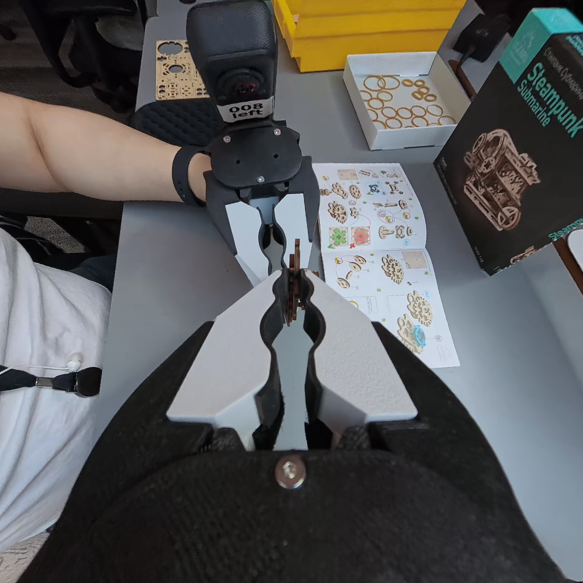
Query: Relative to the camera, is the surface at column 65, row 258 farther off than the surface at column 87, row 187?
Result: yes
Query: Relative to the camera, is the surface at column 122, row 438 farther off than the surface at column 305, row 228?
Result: no
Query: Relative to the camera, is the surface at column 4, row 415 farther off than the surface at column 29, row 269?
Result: no
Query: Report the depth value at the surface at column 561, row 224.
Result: 23.5 centimeters
